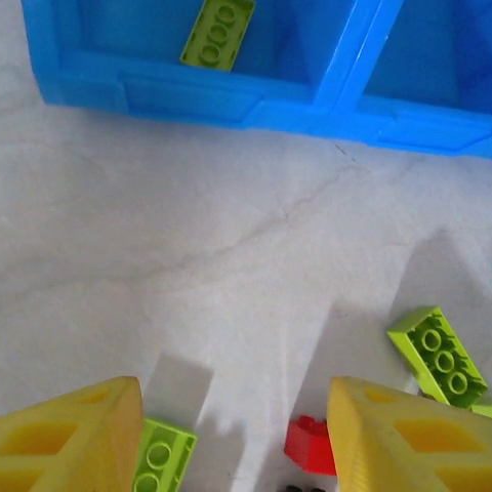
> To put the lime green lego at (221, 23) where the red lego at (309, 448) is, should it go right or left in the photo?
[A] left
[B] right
B
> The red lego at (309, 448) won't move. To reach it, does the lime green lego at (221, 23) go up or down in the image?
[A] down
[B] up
A
